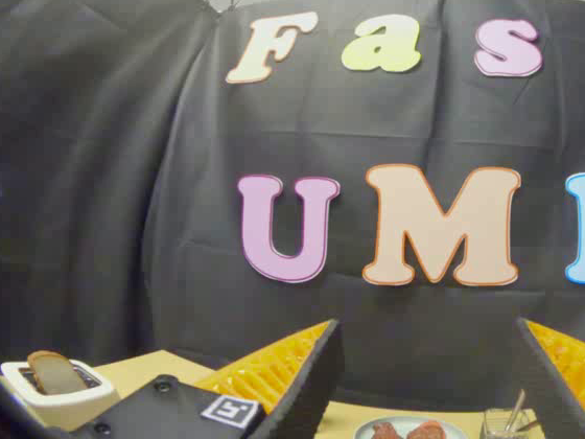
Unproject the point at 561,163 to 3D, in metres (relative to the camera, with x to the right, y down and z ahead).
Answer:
(0.578, -0.140, 0.570)

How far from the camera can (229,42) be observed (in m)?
1.067

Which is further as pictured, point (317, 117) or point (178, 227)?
point (178, 227)

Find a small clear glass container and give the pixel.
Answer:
[502,438]

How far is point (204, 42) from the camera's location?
1.168 metres

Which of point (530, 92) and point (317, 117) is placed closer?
point (530, 92)

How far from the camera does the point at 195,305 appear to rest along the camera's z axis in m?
0.948

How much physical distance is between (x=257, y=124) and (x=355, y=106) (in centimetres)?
28.5

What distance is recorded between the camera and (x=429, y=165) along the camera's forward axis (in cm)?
70.7

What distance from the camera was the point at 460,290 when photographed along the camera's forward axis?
0.654 metres

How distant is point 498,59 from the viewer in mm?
663

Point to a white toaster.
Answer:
(57, 399)

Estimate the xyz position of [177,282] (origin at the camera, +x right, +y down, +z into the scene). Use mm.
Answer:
(-364, 212, 982)

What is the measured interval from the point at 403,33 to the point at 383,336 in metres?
0.898

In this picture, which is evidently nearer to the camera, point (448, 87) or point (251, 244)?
point (448, 87)

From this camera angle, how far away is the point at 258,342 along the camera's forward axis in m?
0.857

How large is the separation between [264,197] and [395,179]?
0.334 metres

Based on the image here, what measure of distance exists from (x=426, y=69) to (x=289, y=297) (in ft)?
2.403

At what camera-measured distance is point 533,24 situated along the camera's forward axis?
0.613m
